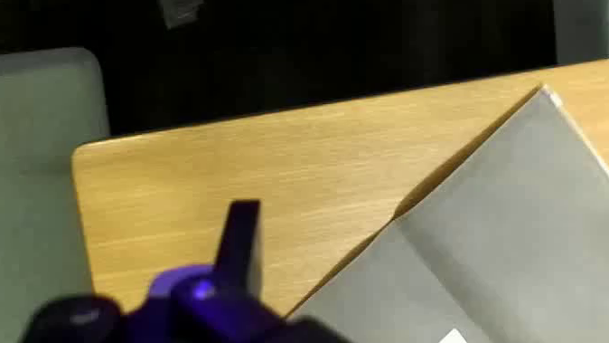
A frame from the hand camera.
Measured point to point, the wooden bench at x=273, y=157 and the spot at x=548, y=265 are 25 cm apart.
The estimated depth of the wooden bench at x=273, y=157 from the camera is 51 cm.
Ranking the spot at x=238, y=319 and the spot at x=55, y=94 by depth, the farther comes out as the spot at x=55, y=94.
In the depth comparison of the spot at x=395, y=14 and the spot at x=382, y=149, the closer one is the spot at x=382, y=149.
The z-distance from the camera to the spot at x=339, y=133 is 51 cm.
